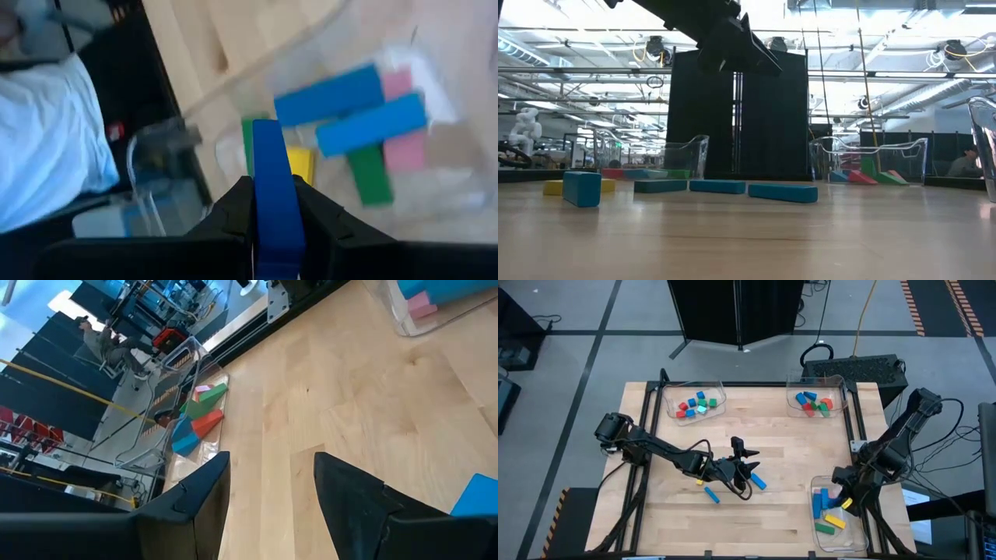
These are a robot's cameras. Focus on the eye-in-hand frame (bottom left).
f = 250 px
<question>lateral offset of the blue block at (476,497) from the end effector's fingertips. Report lengths in metres. Roughly is fine.</question>
<answer>In the left-right direction, the blue block at (476,497) is displaced from the claw by 0.15 m to the right.</answer>
<question>In gripper-forward terms, how far away is the blue block at (476,497) from the tips, in metres? Roughly is fine.</question>
<answer>Ignoring sideways offset, the blue block at (476,497) is ahead of the fingertips along the tool axis by 0.05 m.</answer>
